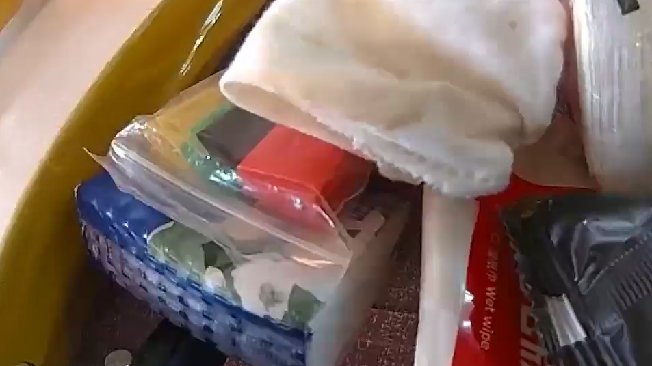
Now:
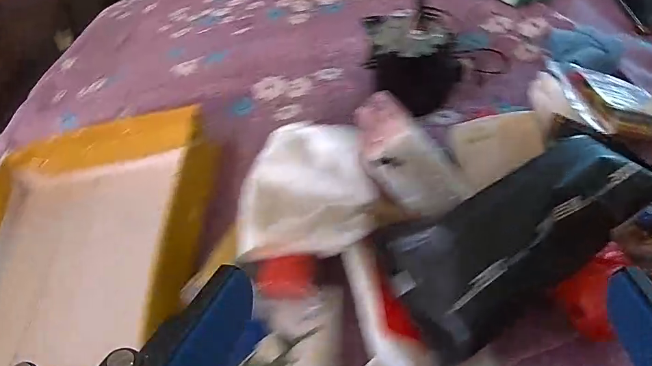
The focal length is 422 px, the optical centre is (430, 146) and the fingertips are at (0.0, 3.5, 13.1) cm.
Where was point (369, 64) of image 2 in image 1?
out of view
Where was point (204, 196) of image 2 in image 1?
[234, 13]
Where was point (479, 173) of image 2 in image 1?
out of view
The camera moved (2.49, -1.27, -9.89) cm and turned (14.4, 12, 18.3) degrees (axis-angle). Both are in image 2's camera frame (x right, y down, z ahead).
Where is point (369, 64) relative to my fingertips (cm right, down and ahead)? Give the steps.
Same point in image 1: out of view, so can't triangulate
Depth ≈ 29.3 cm
Right of the camera = (x - centre x) × depth / focal length = (369 - 430) × 29.3 / 422 = -4.2 cm
Down from the camera = (y - centre y) × depth / focal length = (64 - 146) × 29.3 / 422 = -5.7 cm
From the fingertips = (right, down, depth) - fingertips = (-4.2, -5.7, 29.3) - (0.0, 3.5, 13.1) = (-4.2, -9.2, 16.2) cm
Between the fingers? no
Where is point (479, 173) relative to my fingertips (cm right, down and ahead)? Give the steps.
Same point in image 1: out of view, so can't triangulate
Depth ≈ 21.6 cm
Right of the camera = (x - centre x) × depth / focal length = (479 - 430) × 21.6 / 422 = 2.5 cm
Down from the camera = (y - centre y) × depth / focal length = (173 - 146) × 21.6 / 422 = 1.4 cm
From the fingertips = (right, down, depth) - fingertips = (2.5, 1.4, 21.6) - (0.0, 3.5, 13.1) = (2.5, -2.1, 8.5) cm
Between the fingers? no
